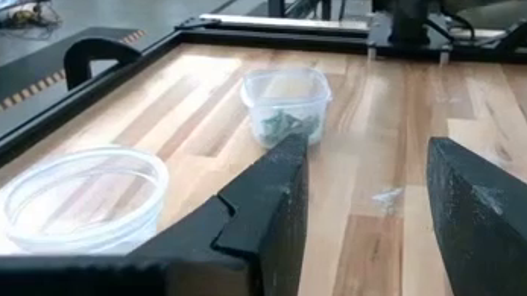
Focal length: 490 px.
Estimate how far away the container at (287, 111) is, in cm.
47.7
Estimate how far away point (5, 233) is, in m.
0.354
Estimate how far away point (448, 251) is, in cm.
9.1
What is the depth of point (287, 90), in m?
0.591
